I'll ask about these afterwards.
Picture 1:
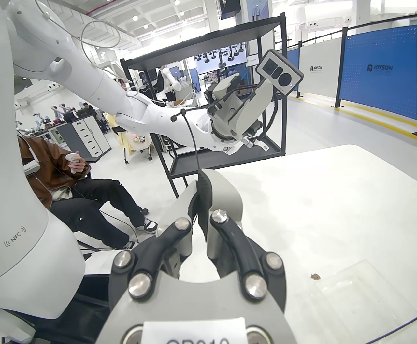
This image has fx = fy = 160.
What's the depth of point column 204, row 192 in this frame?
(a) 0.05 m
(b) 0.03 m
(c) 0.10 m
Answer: (c)
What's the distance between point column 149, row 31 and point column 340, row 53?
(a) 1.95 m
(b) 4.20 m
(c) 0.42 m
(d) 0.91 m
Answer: (b)
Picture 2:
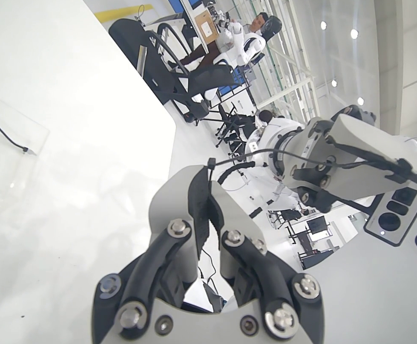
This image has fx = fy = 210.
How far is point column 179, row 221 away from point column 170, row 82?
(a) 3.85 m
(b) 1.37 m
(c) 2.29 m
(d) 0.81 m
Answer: (b)
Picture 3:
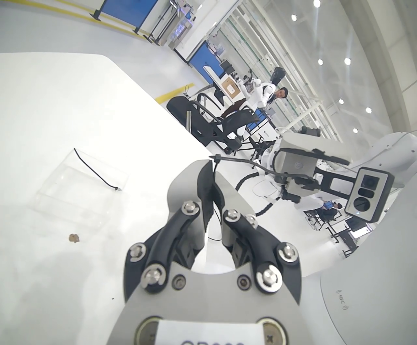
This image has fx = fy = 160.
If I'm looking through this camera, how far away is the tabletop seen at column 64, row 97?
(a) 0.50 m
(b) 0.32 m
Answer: (b)
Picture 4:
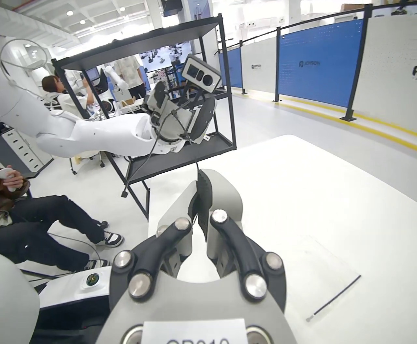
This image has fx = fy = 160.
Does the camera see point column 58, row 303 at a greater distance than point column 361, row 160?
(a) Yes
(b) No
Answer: (b)
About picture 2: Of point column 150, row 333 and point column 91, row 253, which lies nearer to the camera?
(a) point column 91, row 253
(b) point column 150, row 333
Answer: (b)
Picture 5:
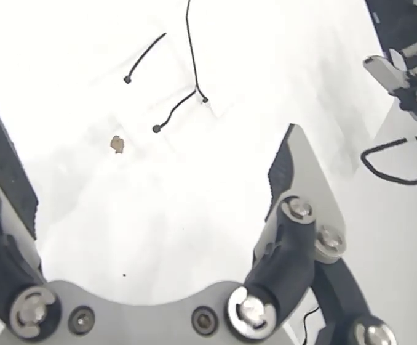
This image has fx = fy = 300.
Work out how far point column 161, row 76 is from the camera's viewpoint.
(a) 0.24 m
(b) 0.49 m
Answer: (a)
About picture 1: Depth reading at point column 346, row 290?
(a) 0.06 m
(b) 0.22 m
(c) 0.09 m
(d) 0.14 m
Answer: (b)
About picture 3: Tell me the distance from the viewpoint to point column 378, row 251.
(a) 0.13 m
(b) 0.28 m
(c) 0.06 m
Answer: (b)
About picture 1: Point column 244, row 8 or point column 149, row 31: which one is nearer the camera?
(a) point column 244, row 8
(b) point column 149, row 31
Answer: (a)
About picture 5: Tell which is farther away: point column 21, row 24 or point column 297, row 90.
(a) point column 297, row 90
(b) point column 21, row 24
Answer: (a)
